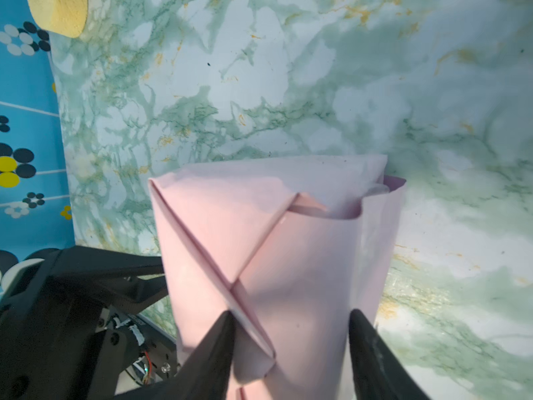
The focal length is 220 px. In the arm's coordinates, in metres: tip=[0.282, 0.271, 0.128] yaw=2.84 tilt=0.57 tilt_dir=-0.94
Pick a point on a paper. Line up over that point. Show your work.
Paper: at (231, 210)
Spot straight below the gripper: (288, 321)
Error right in the picture ≈ -0.015 m
Error up in the picture ≈ 0.047 m
Picture right, in the arm's axes = (cos(yaw), sin(yaw)) = (cos(2.84), sin(2.84)) = (-0.955, 0.297)
Picture up, in the arm's axes = (-sin(yaw), cos(yaw)) = (-0.297, -0.955)
Move = error right * picture right + error up * picture up = -0.015 * (-0.955, 0.297) + 0.047 * (-0.297, -0.955) = (0.000, -0.049) m
Target = tip + move = (0.282, 0.271) + (0.000, -0.049) = (0.282, 0.222) m
Length of the move = sqrt(0.000^2 + (-0.049)^2) = 0.049 m
Already lined up (within 0.02 m)? 0.049 >= 0.02, so no
